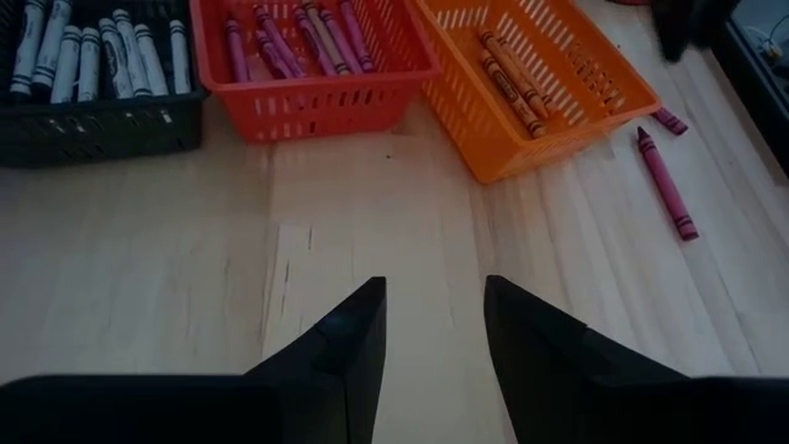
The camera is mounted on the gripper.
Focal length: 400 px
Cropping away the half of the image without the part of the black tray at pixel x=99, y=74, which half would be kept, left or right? Left
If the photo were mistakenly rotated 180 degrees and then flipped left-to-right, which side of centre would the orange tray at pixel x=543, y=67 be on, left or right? Right
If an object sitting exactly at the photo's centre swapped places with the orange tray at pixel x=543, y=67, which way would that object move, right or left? Right
